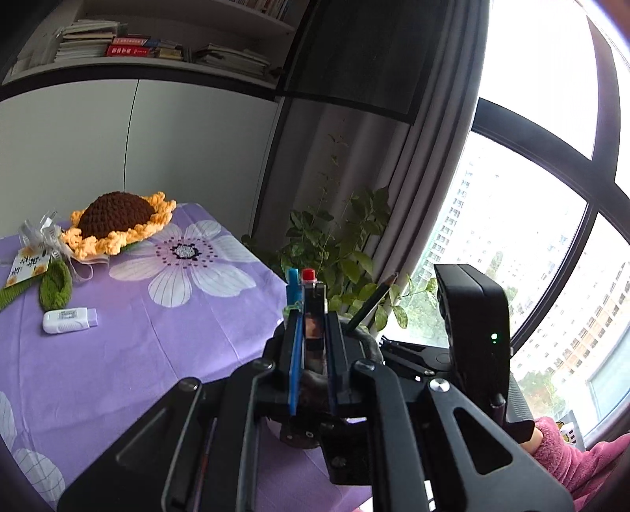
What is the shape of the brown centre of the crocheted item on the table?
A rounded dome
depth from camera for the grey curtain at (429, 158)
Somewhere near 59.6 centimetres.
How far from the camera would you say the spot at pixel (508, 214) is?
Depth: 64.4 centimetres.
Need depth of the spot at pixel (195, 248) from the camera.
Close to 37.3 centimetres.
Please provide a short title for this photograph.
Robotic Gripper Beside a Purple Tablecloth
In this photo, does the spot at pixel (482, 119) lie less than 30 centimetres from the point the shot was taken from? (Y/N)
N
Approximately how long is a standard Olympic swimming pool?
A standard Olympic swimming pool is 50 metres long.
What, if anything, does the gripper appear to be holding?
A slender, upright object with a red top
